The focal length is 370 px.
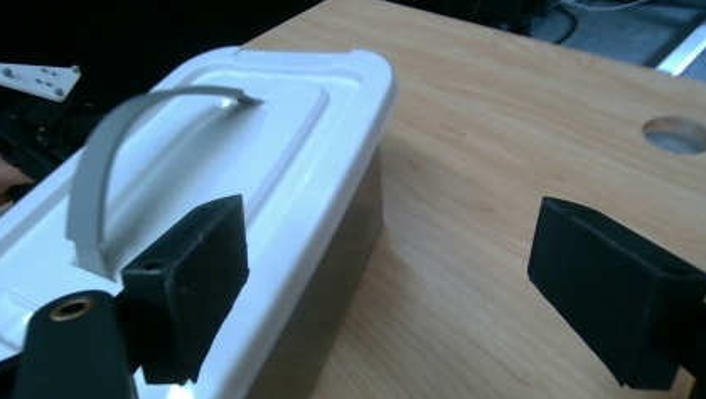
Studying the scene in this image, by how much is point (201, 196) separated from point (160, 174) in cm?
3.0

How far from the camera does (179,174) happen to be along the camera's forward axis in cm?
19.2

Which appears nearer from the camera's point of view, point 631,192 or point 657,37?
point 631,192

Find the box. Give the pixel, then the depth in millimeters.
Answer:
(248, 167), 187 millimeters

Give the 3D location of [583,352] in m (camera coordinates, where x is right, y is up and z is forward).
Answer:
(0.139, -0.092, 0.219)

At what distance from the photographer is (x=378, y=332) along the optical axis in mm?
249

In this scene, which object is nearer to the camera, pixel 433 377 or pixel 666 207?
pixel 433 377

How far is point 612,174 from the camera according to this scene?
0.30 metres

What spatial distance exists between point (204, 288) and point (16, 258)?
0.17 meters

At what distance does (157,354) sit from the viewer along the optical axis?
67 millimetres

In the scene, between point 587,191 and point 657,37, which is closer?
point 587,191

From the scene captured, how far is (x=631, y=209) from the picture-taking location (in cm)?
27.4

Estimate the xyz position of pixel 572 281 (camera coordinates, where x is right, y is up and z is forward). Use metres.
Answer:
(0.050, -0.019, 0.083)

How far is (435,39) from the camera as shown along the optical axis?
0.49 m

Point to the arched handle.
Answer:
(100, 182)

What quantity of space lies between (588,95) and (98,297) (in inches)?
16.85

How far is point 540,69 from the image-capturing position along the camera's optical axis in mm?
405

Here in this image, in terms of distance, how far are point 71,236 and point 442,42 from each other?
1.507 ft

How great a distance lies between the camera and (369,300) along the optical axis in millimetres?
265
